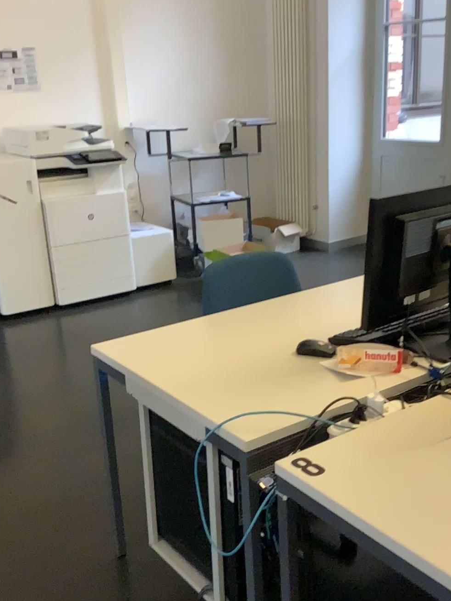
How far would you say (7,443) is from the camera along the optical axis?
3184 mm

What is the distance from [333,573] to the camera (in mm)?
2219

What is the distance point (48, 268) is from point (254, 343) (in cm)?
309

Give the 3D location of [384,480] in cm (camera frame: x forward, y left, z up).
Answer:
(139, -31, -35)

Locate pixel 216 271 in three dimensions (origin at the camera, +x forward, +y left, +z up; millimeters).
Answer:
(2626, 31, 104)

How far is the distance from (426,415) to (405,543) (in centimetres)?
48

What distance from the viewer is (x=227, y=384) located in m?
1.87

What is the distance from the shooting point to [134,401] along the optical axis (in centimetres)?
200

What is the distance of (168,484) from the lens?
2.03 m

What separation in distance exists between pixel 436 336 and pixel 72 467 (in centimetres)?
160

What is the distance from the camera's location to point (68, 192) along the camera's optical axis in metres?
4.92

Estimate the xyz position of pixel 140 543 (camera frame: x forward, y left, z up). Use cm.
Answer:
(231, 27, -76)

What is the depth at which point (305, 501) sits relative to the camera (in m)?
1.40

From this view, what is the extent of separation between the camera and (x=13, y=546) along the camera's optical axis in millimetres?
2464

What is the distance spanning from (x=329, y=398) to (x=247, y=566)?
0.49 metres

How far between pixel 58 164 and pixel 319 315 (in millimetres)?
3080

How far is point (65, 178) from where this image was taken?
16.1 ft
